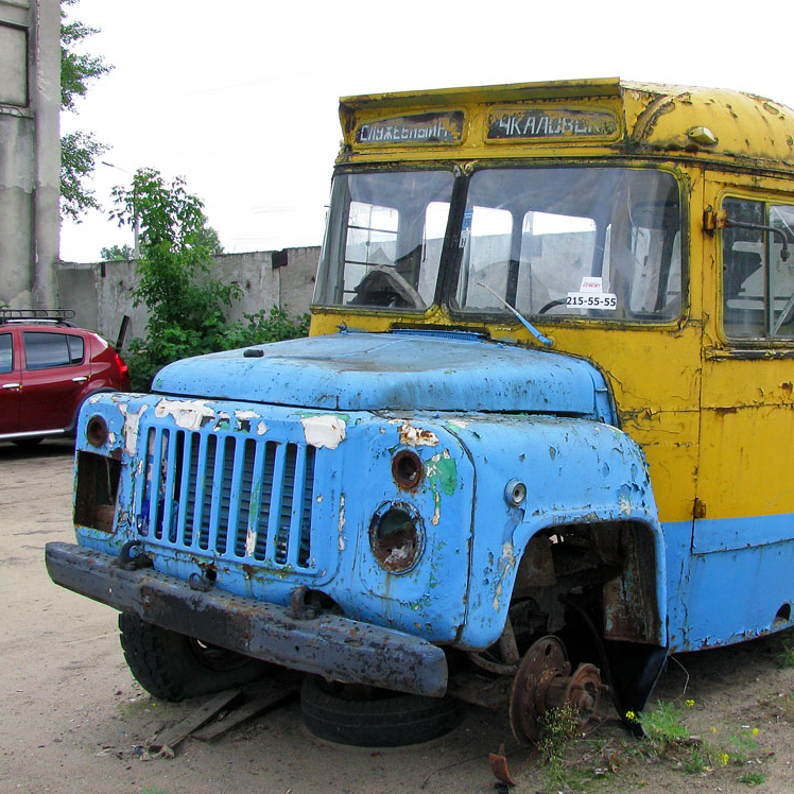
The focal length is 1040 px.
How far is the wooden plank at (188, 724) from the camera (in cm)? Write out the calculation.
Edge pixels: (153, 757), (230, 689)
True size: about 41.8 cm
Size in pixels = sqrt((230 - 153)^2 + (757 - 689)^2) = 103 px
Distance from the camera = focal length * true size / size in pixels = 1040 * 41.8 / 103 = 422.1 cm
